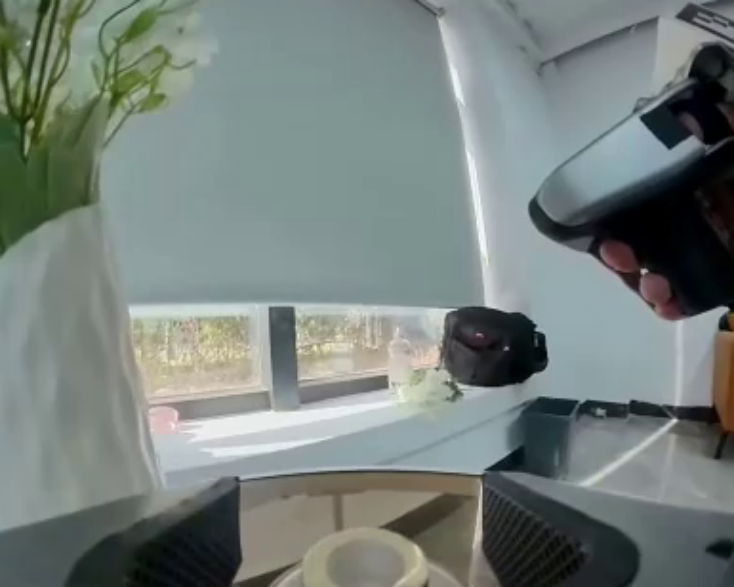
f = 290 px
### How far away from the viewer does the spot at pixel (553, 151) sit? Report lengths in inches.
68.5 in

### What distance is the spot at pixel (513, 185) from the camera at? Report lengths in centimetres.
125.3 cm

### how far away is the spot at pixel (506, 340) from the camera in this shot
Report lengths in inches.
35.0 in

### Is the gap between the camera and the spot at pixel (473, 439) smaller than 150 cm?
yes

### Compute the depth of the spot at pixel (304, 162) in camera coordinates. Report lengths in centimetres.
84.9 cm

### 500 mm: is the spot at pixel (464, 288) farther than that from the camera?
yes

